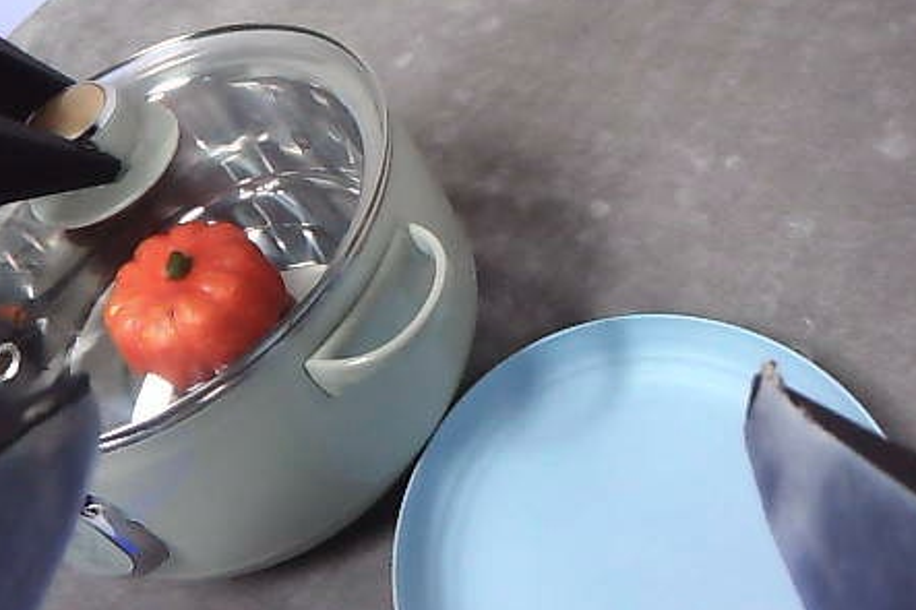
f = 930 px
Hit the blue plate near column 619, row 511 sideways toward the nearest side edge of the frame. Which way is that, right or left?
Right
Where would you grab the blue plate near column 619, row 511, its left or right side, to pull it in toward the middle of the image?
Left
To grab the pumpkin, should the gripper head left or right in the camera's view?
Left
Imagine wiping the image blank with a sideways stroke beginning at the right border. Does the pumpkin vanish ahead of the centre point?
No
